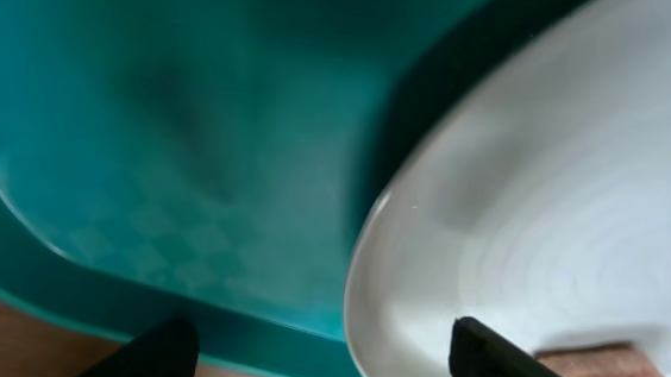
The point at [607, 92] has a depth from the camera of 88 millimeters.
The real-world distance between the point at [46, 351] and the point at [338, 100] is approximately 181 millimeters.
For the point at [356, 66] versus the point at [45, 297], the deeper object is the point at [45, 297].
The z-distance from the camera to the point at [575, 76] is 85 millimeters.
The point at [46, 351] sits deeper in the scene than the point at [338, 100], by 76 millimeters.
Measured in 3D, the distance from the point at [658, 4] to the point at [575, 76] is 17 millimeters.
